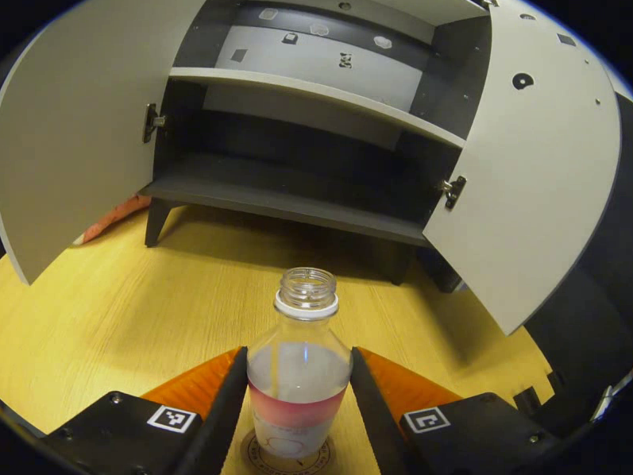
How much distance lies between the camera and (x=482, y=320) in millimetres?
414

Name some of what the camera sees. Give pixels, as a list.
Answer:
- coaster (287, 466)

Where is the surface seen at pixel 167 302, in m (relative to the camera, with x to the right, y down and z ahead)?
(-0.204, 0.101, 0.297)

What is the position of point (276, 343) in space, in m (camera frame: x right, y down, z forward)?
(-0.019, 0.060, 0.116)

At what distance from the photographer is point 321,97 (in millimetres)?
313

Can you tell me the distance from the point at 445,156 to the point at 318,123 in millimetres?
315

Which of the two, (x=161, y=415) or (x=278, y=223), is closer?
(x=161, y=415)

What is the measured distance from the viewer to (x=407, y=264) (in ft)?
1.483

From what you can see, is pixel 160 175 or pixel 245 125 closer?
pixel 160 175

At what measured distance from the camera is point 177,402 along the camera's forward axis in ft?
0.239

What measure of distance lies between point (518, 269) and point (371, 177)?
492mm

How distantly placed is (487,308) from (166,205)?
499 millimetres

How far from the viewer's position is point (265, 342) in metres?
0.121

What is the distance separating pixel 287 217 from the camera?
36.4cm

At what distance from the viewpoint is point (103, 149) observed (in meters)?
0.181

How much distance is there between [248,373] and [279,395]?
0.024 meters

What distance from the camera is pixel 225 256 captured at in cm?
42.2

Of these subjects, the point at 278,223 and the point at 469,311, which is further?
the point at 278,223
